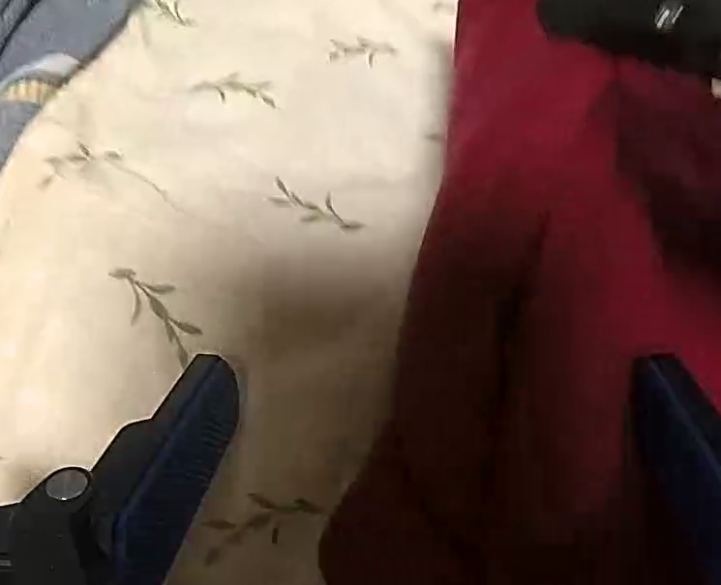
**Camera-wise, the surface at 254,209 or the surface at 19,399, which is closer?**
The surface at 19,399

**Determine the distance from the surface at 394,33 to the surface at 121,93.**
Approx. 9.6 centimetres

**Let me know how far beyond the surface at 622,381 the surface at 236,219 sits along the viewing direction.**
Approx. 3.3 centimetres

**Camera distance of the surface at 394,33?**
Approx. 19.5 centimetres

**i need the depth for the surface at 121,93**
Approx. 16.0 centimetres

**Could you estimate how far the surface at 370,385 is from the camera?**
Approx. 13.1 centimetres

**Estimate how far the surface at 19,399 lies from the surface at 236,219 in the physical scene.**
Approx. 6.8 centimetres

